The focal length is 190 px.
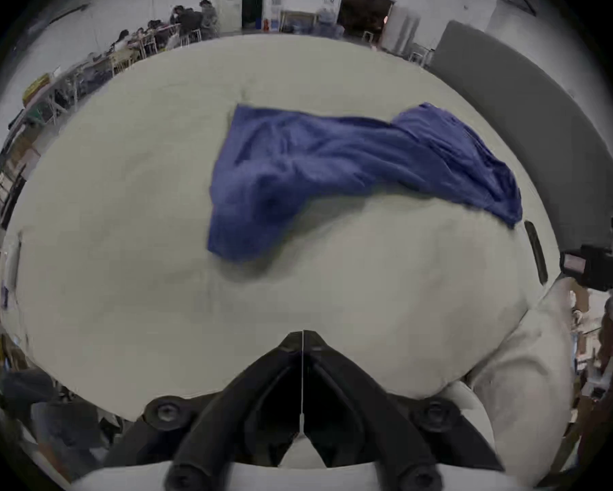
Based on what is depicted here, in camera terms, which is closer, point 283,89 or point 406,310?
point 406,310

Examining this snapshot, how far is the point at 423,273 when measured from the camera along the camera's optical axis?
0.515 ft

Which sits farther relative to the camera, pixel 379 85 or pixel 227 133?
pixel 379 85

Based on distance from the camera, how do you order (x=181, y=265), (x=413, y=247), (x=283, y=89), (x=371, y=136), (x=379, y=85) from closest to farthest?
(x=181, y=265), (x=413, y=247), (x=371, y=136), (x=283, y=89), (x=379, y=85)

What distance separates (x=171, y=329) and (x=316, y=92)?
0.369 meters

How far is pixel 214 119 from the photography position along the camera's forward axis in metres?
0.199

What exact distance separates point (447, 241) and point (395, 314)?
0.344 ft

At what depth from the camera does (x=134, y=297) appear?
114mm

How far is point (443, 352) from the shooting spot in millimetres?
136

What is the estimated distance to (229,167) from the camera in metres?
0.167

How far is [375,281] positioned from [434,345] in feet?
0.289

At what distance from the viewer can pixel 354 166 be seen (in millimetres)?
180

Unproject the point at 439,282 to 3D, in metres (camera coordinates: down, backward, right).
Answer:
(0.035, -0.156, 0.128)

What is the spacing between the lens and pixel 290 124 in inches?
8.02

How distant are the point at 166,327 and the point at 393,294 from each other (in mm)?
184

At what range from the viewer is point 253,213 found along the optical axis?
14.7 centimetres

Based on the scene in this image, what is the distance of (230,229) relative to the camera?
0.462ft

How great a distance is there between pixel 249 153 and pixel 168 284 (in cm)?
14.8

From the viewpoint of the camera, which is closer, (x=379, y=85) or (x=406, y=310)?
(x=406, y=310)

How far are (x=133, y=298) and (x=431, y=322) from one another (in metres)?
0.258

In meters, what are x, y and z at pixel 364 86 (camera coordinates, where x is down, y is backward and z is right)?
(-0.336, -0.308, 0.126)

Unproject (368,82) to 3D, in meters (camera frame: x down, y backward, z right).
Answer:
(-0.371, -0.326, 0.146)

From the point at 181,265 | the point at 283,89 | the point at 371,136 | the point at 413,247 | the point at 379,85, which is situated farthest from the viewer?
the point at 379,85
